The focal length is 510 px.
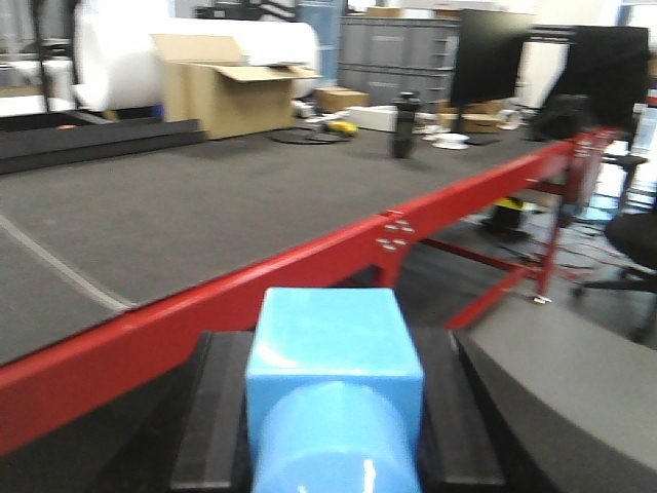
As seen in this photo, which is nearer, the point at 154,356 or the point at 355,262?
the point at 154,356

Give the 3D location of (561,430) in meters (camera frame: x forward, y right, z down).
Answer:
(0.082, 0.037, 0.032)

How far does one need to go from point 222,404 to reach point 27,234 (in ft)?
3.428

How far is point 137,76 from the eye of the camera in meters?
1.839

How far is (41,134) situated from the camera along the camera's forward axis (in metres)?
1.331

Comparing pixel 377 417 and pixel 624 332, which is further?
pixel 624 332

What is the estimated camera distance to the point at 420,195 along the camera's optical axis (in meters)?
1.250

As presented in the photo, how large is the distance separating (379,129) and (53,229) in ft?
4.356

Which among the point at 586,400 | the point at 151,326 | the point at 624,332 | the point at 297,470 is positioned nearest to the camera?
the point at 297,470

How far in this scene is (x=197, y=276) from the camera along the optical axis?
838 mm

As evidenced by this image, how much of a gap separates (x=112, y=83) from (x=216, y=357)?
191.4 cm

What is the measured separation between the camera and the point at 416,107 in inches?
57.47

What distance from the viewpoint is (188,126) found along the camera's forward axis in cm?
171.4

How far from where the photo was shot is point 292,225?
1050mm

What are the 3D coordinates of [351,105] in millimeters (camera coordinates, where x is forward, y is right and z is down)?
(2267, 116, -553)

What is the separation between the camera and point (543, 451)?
0.075 metres

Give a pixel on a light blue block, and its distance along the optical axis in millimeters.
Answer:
(334,344), 98 millimeters

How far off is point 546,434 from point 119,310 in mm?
735
